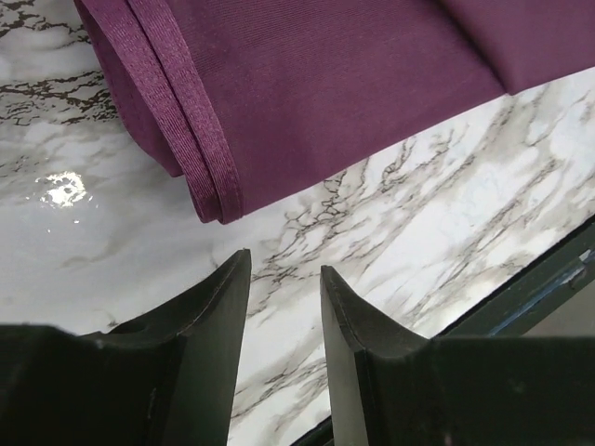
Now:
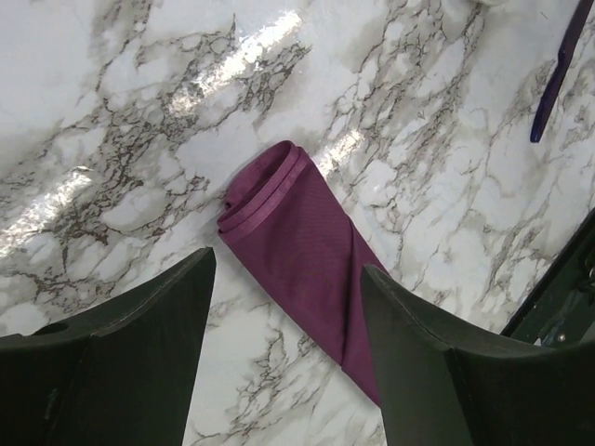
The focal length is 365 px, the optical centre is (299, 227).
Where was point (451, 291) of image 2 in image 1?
[563, 163]
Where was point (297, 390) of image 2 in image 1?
[358, 239]
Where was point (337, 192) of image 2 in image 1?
out of view
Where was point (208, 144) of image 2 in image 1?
out of view
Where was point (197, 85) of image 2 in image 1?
out of view
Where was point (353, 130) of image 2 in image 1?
out of view
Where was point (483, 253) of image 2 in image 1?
out of view
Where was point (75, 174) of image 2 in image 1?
out of view
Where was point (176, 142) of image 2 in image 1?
out of view
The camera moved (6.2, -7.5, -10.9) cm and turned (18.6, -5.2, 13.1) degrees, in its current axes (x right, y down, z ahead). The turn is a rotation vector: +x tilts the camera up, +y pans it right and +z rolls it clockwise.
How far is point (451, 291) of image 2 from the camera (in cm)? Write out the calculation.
Match in image 1: (563, 163)
Lens distortion: small
Without the rotation = (563, 163) rotated by (-18.6, 5.2, -13.1) degrees = (598, 217)
Shift in x = 598 − 451 = 147 px
Pixels from centre = 598 − 299 = 299 px
Depth = (focal length × move right − pixels from centre × move ahead) / shift = (365 × 6.2 − 299 × (-10.9)) / 147 = (2263 − (-3259.1)) / 147 = 5522.1 / 147 = 37.6 cm
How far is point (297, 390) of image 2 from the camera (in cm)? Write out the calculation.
Match in image 1: (358, 239)
Lens distortion: small
Without the rotation = (358, 239) rotated by (-18.6, 5.2, -13.1) degrees = (413, 344)
Shift in x = 413 − 297 = 116 px
Pixels from centre = 413 − 299 = 114 px
Depth = (focal length × move right − pixels from centre × move ahead) / shift = (365 × 6.2 − 114 × (-10.9)) / 116 = (2263 − (-1242.6)) / 116 = 3505.6 / 116 = 30.2 cm
